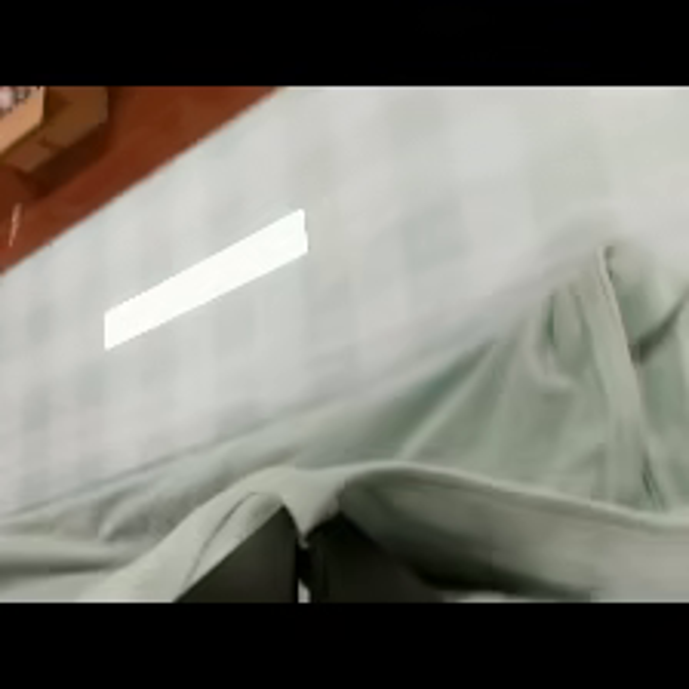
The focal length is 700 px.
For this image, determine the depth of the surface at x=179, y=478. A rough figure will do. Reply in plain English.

Maybe 48 cm.

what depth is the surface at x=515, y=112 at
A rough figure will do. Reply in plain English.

The depth is 39 cm.

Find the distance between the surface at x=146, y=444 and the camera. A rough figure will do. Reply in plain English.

I'd estimate 52 cm.

